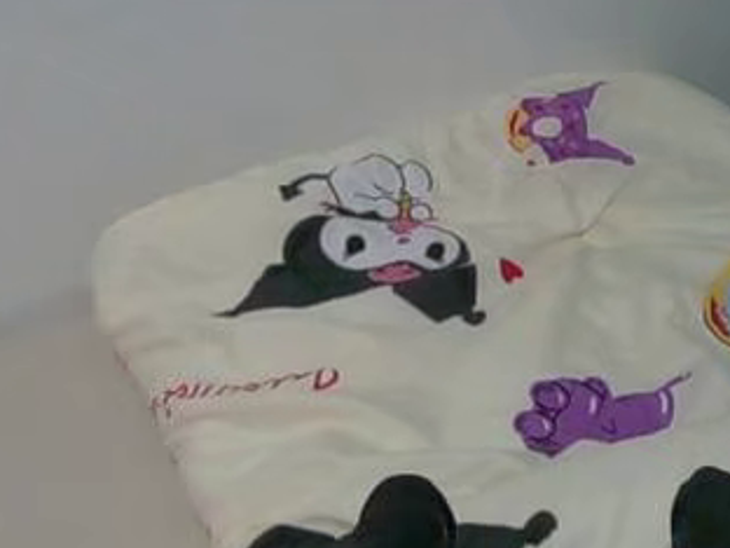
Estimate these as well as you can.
Q1. Estimate how far from the lens point (665, 368) is. [cm] Number only.
A1. 63.6

Q2. Estimate how far from the lens the blanket seen at (672, 314) is. [cm] Number only.
A2. 68.6

Q3. Estimate how far from the lens point (113, 218) is. [cm] Number only.
A3. 91.3

Q4. Estimate how far from the lens point (171, 392) is. [cm] Number only.
A4. 72.3

Q5. Estimate how far from the lens point (380, 106) is. [cm] Number only.
A5. 95.0

Q6. Estimate how far from the lens point (83, 303) is. [cm] Number only.
A6. 92.9

